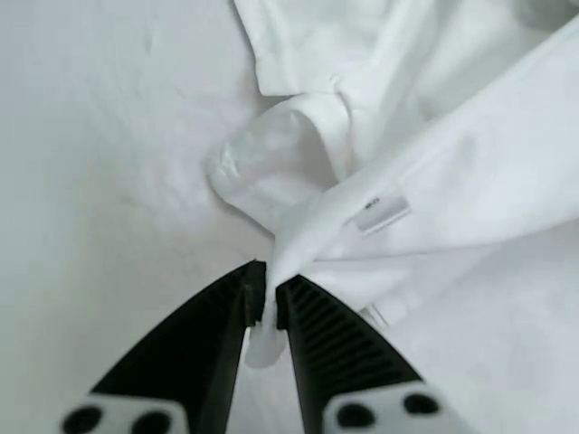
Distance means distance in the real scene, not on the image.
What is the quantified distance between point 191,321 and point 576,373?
16.5cm

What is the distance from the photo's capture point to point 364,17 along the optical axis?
0.601ft

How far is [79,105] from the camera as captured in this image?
0.228 metres

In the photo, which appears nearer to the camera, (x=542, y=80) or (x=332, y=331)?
(x=332, y=331)

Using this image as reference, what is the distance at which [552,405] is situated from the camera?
0.174 meters

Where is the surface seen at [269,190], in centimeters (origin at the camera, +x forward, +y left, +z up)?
(20.2, 1.0, 1.3)

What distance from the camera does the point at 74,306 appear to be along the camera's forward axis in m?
0.240

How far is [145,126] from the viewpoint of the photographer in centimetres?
21.8

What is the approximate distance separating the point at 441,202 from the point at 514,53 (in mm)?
68

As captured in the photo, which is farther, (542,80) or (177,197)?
(177,197)

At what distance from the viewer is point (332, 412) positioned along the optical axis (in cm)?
7.4

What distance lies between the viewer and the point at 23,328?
252 millimetres

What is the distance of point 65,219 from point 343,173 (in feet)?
0.538

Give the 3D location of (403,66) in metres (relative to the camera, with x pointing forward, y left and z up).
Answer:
(0.181, -0.050, 0.067)

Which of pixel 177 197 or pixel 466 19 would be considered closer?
pixel 466 19

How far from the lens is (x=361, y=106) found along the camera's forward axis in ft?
0.611

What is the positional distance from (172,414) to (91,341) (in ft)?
0.635

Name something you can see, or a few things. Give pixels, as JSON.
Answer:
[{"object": "white shirt", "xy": [434, 180]}]
